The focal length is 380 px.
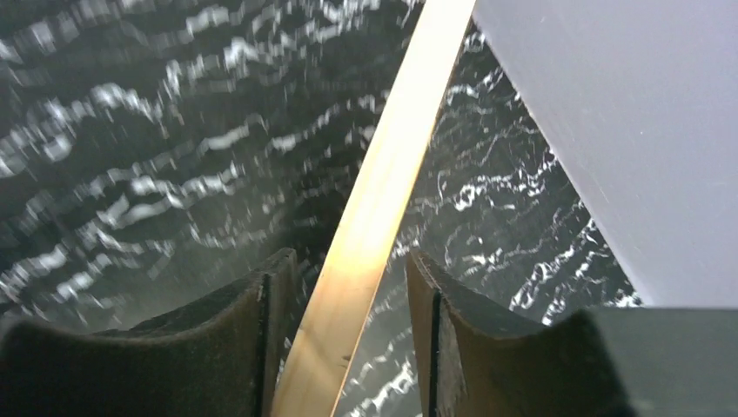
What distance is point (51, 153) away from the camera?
0.384 metres

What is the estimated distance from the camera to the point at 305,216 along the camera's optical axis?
1.485 feet

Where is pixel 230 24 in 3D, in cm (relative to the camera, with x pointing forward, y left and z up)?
(46.1, 17.2, 23.1)

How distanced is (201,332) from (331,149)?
1.381ft

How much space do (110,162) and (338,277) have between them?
386 millimetres

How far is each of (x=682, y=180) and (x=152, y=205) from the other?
62.8cm

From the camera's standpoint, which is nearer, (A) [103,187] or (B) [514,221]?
(A) [103,187]

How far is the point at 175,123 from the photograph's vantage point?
0.424 metres

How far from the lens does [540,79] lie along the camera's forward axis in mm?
549

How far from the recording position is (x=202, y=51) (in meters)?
0.445

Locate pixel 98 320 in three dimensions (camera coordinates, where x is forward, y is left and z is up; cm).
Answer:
(37.4, 27.1, -10.8)

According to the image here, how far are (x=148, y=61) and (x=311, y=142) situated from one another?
0.204 meters

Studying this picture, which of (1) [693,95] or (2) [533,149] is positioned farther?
(2) [533,149]

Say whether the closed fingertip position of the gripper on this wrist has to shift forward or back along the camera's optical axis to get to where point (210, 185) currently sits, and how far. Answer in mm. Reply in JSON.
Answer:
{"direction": "forward", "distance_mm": 276}

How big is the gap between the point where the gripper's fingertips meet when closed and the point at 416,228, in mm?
351

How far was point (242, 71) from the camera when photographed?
45.6 centimetres

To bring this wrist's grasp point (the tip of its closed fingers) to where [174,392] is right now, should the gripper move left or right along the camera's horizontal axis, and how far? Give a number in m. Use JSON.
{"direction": "left", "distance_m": 0.022}

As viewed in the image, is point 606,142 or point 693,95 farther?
point 606,142

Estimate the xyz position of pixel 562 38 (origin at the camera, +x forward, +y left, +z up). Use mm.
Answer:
(493, -254, 229)

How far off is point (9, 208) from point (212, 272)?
20.0cm

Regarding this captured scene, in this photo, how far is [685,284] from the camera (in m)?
0.532

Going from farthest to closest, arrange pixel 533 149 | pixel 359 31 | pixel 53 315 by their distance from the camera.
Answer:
pixel 533 149
pixel 359 31
pixel 53 315

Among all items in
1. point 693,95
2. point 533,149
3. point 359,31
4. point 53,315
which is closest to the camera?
point 53,315

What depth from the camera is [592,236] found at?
58.2cm

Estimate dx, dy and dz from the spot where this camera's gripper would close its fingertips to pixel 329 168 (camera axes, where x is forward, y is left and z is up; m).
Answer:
(0.321, 0.042, 0.073)

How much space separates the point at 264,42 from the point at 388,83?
0.168 metres

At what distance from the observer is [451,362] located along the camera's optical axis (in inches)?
3.11
